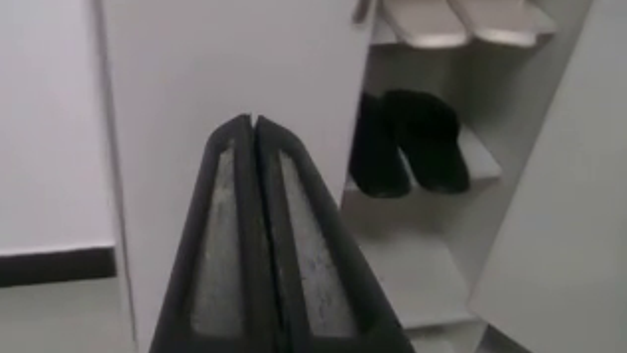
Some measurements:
For this image, determine the depth of the spot at (618, 52). Measure in centimeters.
Answer: 64.4 cm.
I want to know how far the spot at (437, 298) is from the camera. Measure in centimeters.
Answer: 91.7 cm.
What is the depth value of the spot at (399, 94)? Measure in centimeters.
Answer: 89.0 cm.
Compute the depth of the spot at (175, 173) in camera coordinates. Measure in centimeters.
Answer: 59.4 cm.
Which object has the greater depth, the spot at (10, 268) or the spot at (292, 4)?
Answer: The spot at (10, 268).
i need the depth for the spot at (68, 30)
Measure in centimeters.
Answer: 74.0 cm.
How far apart are the spot at (175, 173) and the spot at (399, 94) in real space, point to point? Measure in centimeters.
Answer: 39.5 cm.
